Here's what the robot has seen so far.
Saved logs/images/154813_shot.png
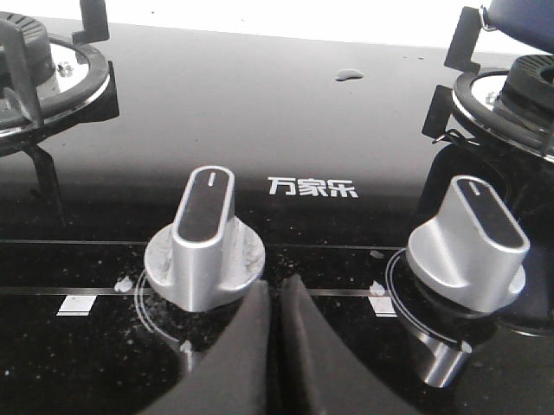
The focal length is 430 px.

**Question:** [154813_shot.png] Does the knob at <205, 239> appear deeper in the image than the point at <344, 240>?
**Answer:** no

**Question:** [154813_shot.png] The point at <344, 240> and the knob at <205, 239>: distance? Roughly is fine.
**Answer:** The distance is about 4 inches.

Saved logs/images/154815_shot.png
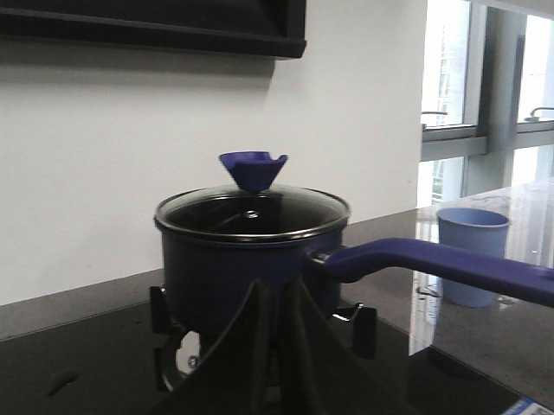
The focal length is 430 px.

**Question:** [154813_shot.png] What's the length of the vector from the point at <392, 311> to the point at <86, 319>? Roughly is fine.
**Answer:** About 4 inches apart.

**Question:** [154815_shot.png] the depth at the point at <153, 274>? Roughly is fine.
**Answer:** About 23 inches.

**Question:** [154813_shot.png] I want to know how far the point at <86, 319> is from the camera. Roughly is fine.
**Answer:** Close to 6 inches.

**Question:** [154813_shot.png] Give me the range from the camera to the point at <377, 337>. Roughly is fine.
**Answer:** The depth is 6 inches.

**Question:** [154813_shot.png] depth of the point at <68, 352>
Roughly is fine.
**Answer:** 6 inches, roughly.

